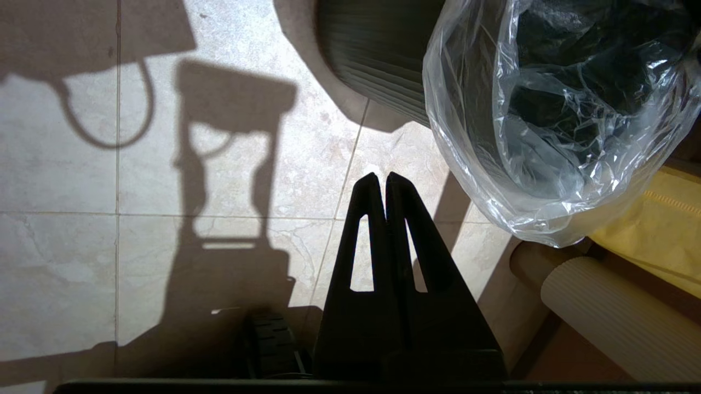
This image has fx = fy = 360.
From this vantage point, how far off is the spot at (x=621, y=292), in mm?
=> 695
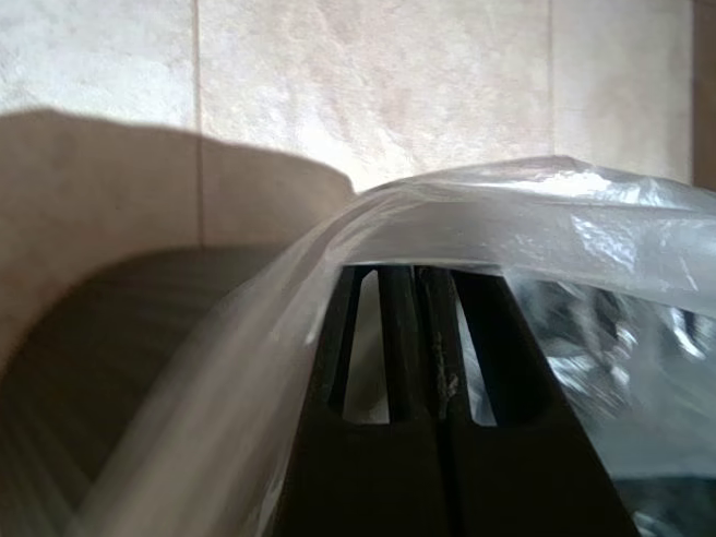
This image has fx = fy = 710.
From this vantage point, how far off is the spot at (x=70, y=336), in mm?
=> 345
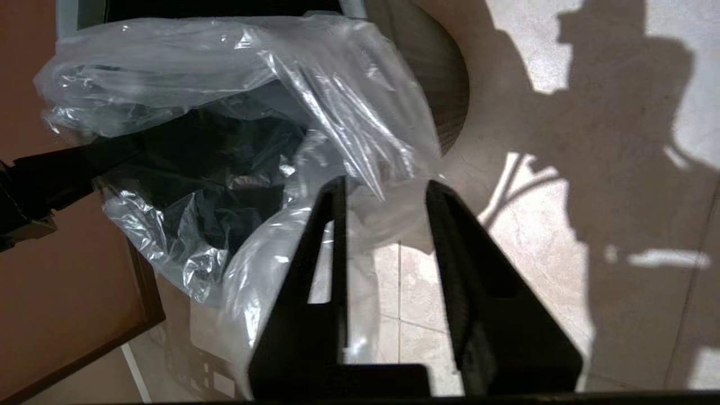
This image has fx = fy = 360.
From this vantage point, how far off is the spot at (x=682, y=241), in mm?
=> 336
